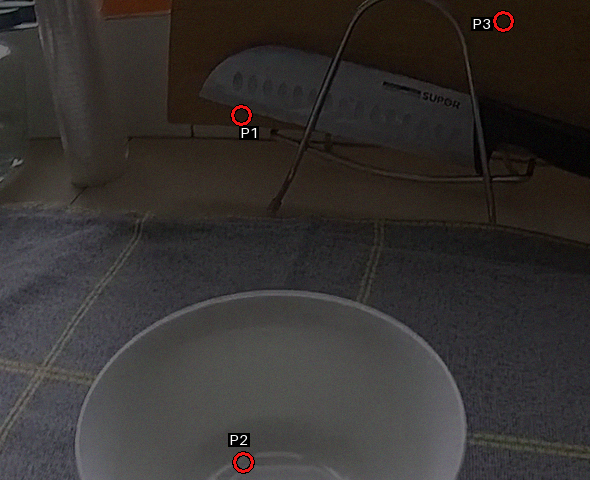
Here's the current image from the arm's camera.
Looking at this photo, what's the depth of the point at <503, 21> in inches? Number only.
15.1
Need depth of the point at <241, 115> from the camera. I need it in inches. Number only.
17.4
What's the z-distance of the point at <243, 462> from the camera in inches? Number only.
8.8
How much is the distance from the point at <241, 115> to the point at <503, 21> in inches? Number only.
6.9
